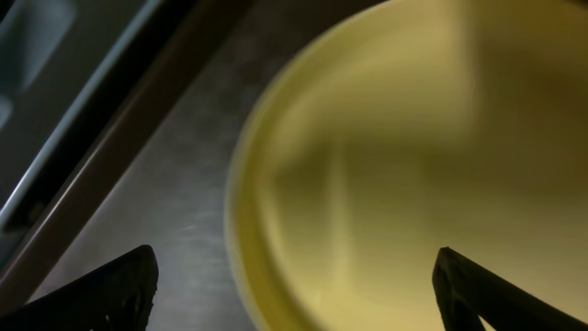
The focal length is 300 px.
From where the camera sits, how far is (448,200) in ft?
0.455

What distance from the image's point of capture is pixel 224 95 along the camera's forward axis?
5.89 inches

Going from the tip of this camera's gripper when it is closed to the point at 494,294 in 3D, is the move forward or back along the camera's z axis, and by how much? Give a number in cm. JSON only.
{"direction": "back", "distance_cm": 3.3}

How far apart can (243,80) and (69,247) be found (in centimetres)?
13.6

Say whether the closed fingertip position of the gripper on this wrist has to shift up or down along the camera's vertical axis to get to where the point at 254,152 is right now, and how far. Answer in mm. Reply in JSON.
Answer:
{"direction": "up", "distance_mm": 41}

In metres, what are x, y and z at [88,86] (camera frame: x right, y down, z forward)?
(-0.102, -0.039, 0.149)

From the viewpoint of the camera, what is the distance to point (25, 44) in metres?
0.152

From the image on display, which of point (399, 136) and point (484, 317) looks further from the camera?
point (399, 136)

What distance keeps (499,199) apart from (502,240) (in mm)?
19

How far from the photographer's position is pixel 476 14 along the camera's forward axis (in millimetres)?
132

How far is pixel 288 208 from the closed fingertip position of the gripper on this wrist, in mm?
56

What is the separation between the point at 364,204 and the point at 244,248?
0.064 metres

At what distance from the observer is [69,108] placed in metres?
0.150

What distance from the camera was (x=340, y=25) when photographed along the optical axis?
139 millimetres

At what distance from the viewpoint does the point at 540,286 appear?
13.6 cm

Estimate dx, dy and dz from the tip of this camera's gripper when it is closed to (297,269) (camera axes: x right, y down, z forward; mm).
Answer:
(3, 18, 55)

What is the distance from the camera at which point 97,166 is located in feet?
0.504

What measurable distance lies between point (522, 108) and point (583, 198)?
4.8cm

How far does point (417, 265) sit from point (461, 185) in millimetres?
43

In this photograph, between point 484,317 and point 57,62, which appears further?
point 57,62

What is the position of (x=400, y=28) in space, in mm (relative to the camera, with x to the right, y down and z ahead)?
(50, -62, 136)

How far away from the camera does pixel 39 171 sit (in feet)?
0.503

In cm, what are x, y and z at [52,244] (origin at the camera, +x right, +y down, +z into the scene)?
(-13.0, 4.4, 16.1)

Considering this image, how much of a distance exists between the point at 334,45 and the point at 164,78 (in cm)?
8.5
